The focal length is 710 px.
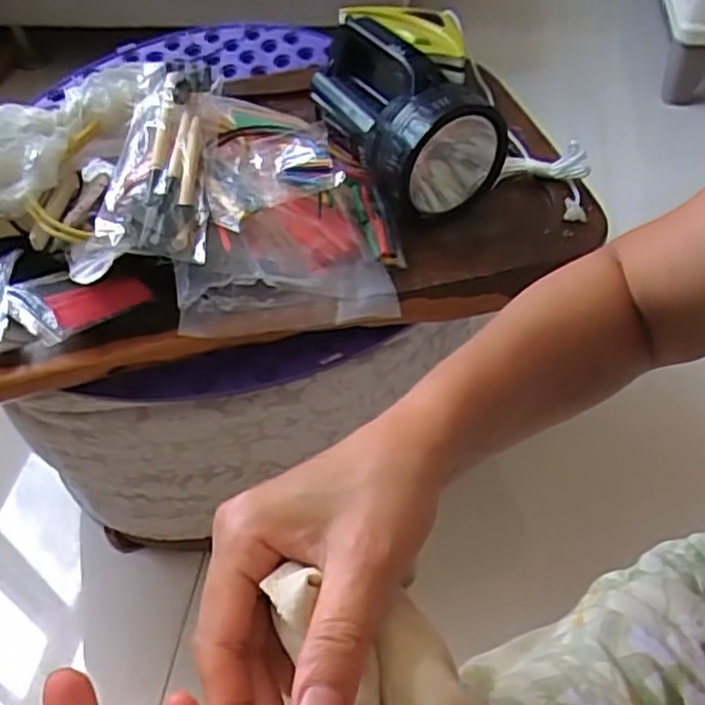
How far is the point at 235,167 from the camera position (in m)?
0.566

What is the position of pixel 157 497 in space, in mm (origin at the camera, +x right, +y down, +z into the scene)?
(-185, 137, 672)

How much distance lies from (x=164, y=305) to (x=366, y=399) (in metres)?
0.208

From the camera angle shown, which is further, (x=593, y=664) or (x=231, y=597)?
(x=593, y=664)

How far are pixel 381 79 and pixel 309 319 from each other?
0.301 m

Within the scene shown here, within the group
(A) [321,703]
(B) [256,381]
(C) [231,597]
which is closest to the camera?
(A) [321,703]

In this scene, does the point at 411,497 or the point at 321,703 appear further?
the point at 411,497

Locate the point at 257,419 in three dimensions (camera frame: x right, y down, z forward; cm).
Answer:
(-8.2, 5.8, 60.7)

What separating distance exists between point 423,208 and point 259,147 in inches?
5.69

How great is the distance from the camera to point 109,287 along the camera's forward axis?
519 mm

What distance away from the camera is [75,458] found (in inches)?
25.34

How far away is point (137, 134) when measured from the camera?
0.555 metres

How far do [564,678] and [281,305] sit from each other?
0.304m

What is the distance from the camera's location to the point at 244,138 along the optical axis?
23.20 inches

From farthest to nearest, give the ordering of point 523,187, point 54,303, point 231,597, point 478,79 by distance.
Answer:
point 478,79, point 523,187, point 54,303, point 231,597

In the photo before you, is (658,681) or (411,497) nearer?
(411,497)

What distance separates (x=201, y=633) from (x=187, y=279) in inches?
12.53

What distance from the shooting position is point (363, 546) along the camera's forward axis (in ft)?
0.760

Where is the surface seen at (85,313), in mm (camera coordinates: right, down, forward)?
(-189, -28, 502)

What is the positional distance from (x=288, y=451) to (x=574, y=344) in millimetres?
352

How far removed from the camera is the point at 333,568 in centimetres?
23.3

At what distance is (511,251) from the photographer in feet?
1.962

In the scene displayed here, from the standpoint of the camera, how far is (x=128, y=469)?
640 mm
